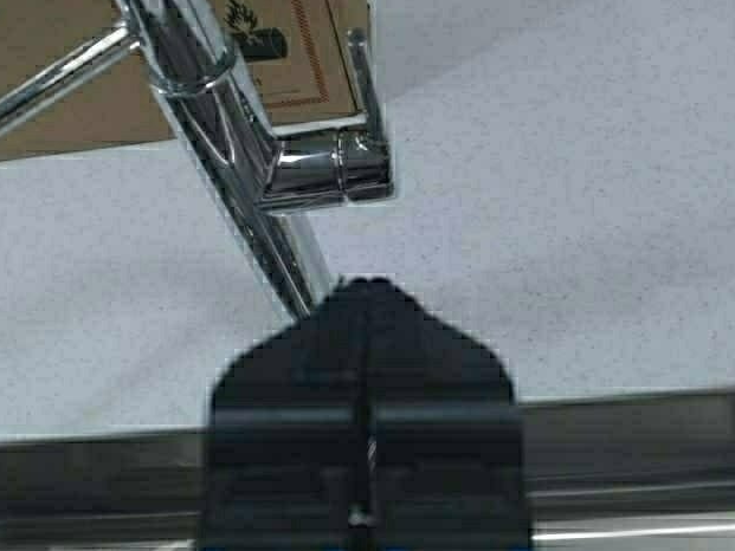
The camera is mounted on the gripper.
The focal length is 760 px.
which one is more distant point x=255, y=264 or the faucet at x=244, y=168 -> point x=255, y=264
Could you tell me how far apart point x=255, y=264 and the faucet at x=244, y=168 really are? [cm] Just the number. -> 7.3
In the actual world, point x=194, y=25 is how far from point x=150, y=273? [cm] Just the number. -> 32.2
Estimate the true distance between point x=476, y=329 and point x=76, y=376. [cm] Just the number. -> 27.4
